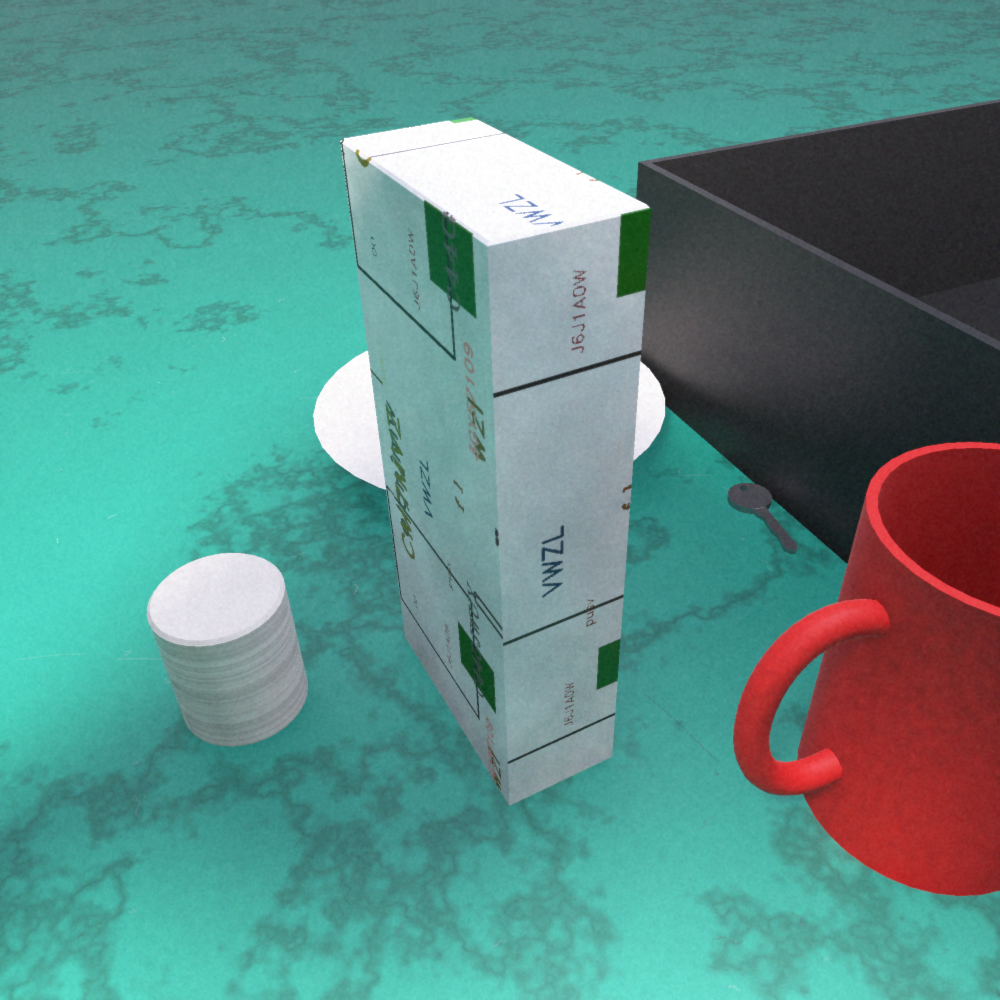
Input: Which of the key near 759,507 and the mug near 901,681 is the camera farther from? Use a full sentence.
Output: Comparing the mug near 901,681 and the key near 759,507, the more distant object is the key.
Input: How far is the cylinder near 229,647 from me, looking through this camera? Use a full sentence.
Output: The cylinder near 229,647 is at a depth of 29 cm.
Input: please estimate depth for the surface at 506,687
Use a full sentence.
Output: The surface at 506,687 is at a depth of 26 cm.
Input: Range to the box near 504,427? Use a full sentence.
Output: The z-distance from the camera to the box near 504,427 is 21 cm.
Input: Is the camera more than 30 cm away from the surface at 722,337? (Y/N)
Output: Y
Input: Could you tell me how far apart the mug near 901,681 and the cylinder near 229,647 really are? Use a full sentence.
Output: The actual distance between the mug near 901,681 and the cylinder near 229,647 is close to 20 cm.
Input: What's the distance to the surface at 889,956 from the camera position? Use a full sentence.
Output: The camera is separated from the surface at 889,956 by 26 cm.
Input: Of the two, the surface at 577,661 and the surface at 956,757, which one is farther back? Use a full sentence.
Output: Between the surface at 956,757 and the surface at 577,661, the one that lies farther from the camera is the surface at 577,661.
